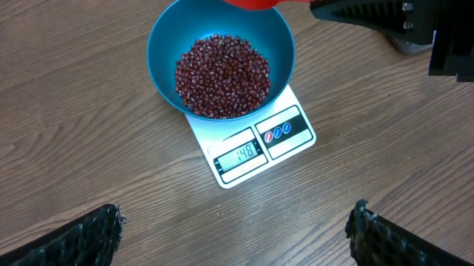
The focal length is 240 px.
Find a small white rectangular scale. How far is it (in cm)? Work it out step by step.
Position in the image: (247, 143)
Edges: (203, 154), (300, 105)
Apparent size = √((300 − 203)² + (154 − 105)²) = 109 px
Physical size ≈ 15.3 cm
Distance from the camera = focal length × physical size ÷ apparent size = 240 × 15.3 ÷ 109 = 33.7 cm
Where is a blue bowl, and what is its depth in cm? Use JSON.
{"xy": [195, 18], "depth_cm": 31.6}
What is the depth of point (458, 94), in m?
0.376
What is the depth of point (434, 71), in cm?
14.7
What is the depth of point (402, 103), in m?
0.371
